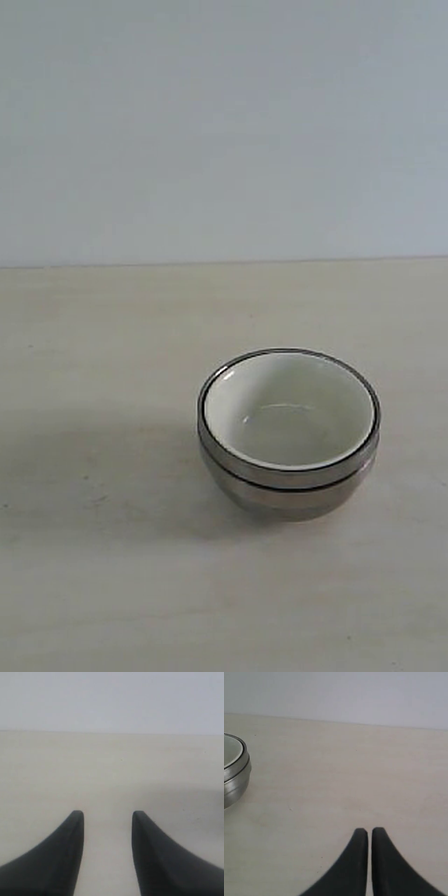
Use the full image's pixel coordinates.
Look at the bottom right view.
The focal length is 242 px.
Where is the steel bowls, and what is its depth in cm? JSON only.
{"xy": [230, 781], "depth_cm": 32.9}
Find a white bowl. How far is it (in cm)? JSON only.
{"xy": [224, 752], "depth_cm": 37.5}
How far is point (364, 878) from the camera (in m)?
0.076
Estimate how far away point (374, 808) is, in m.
0.388
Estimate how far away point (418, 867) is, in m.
0.305
